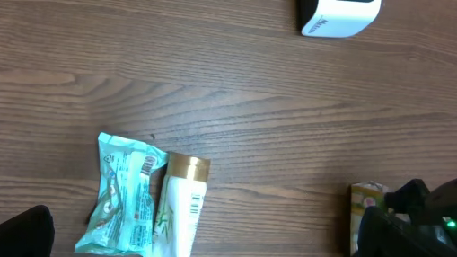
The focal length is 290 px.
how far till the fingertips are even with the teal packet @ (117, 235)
About 148 mm
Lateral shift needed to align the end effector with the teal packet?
Left: 88 mm
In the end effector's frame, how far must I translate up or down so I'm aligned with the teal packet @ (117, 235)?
Down: 171 mm
